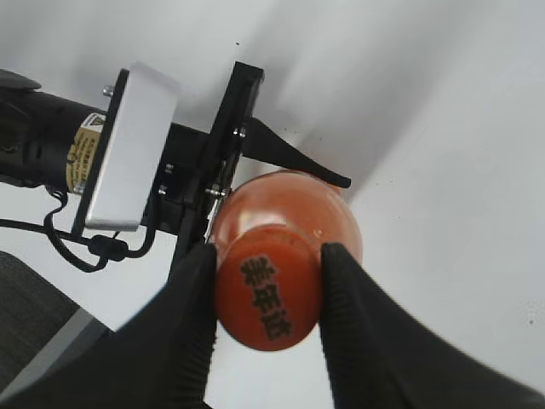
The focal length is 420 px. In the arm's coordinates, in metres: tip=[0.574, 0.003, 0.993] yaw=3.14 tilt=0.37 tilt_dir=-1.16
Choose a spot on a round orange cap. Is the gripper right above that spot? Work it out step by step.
Round orange cap: at (268, 298)
Spot straight below the gripper: (270, 276)
Offset right in the image ≈ 0.001 m
Offset up in the image ≈ -0.001 m
Image right, in the arm's axes = (cos(yaw), sin(yaw)) = (cos(3.14), sin(3.14)) = (-1.000, 0.002)
Image up, in the arm's axes = (-sin(yaw), cos(yaw)) = (-0.002, -1.000)
Move = offset right × image right + offset up × image up = 0.001 × (-1.000, 0.002) + (-0.001) × (-0.002, -1.000) = (-0.001, 0.001) m
New position = tip + move = (0.574, 0.003) + (-0.001, 0.001) = (0.573, 0.004) m
Length of the move = √((-0.001)² + 0.001²) = 0.001 m
Lined up (within 0.02 m)? 0.001 < 0.02, so yes
